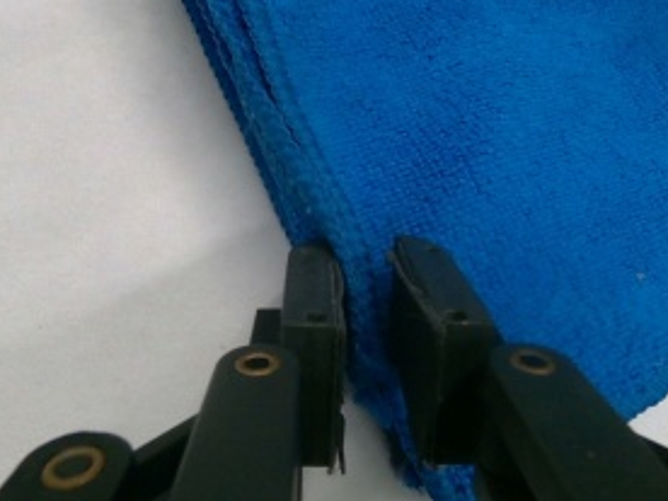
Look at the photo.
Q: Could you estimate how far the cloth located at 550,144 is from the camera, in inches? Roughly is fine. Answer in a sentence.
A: The cloth located at 550,144 lies at roughly 5 in from the camera.
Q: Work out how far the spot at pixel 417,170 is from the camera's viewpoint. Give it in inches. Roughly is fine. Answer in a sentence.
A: From the viewpoint of this photo, the spot at pixel 417,170 is 4 in away.
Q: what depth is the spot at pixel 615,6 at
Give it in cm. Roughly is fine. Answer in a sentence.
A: Measured from the camera, the spot at pixel 615,6 is 17 cm away.
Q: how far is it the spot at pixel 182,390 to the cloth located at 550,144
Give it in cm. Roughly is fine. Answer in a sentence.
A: The real-world distance between the spot at pixel 182,390 and the cloth located at 550,144 is approximately 10 cm.
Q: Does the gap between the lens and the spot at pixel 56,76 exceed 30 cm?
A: No.
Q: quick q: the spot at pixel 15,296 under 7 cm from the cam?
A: No.
